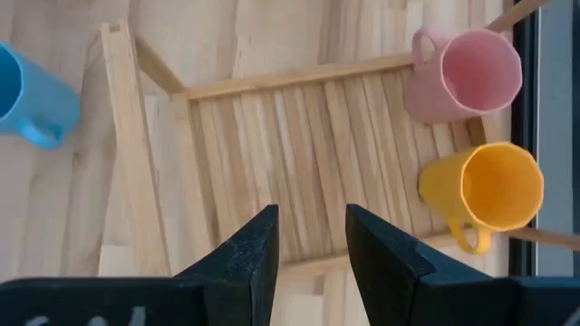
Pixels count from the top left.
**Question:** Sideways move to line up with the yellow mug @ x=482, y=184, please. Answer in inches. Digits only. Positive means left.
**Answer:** -8.5

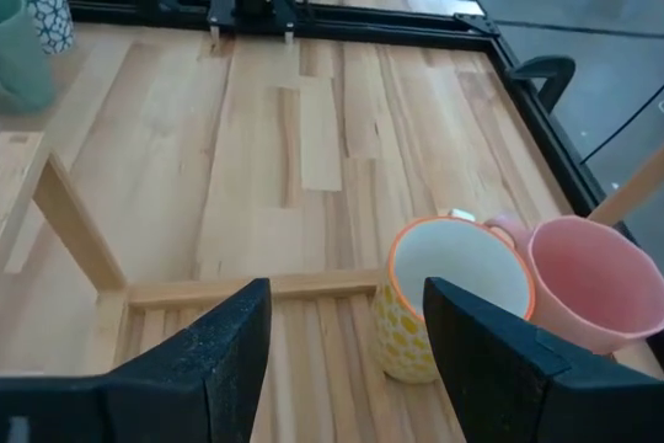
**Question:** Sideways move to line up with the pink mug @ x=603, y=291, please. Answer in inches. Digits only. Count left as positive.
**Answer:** -7.7

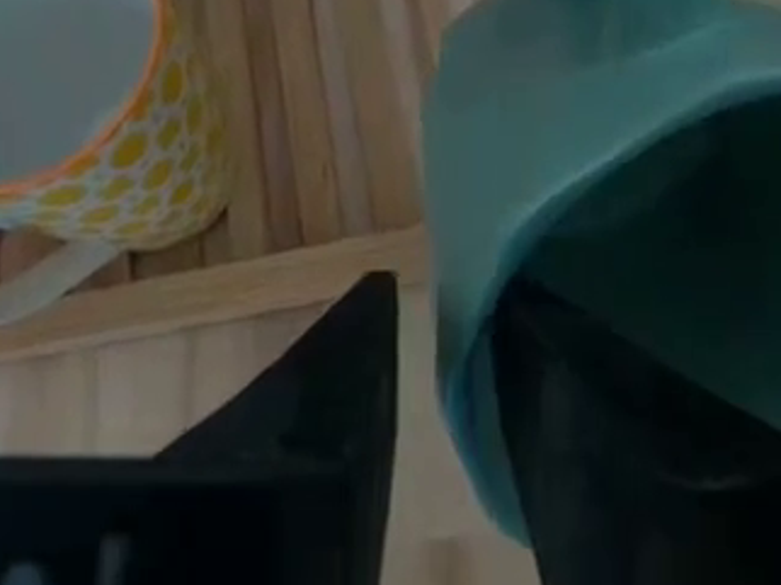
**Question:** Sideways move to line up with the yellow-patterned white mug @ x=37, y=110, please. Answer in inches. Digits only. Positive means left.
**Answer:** 4.2

